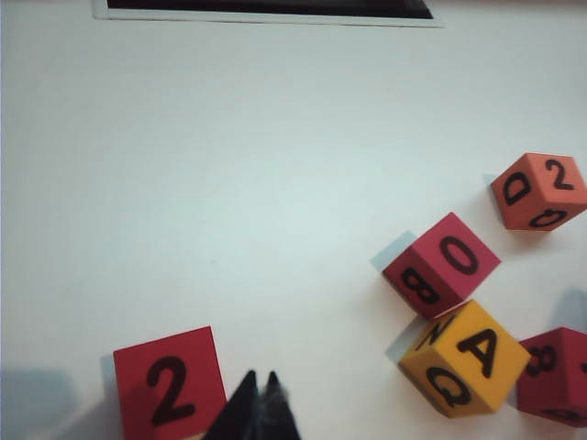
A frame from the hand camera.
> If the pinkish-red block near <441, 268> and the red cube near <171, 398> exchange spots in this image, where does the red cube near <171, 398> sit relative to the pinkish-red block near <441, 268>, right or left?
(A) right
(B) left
A
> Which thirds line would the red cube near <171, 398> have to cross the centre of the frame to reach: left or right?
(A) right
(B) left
A
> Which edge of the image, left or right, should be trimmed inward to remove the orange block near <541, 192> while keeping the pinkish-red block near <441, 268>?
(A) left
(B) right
B
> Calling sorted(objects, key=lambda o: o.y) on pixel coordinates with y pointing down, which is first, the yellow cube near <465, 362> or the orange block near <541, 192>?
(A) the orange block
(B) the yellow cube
A
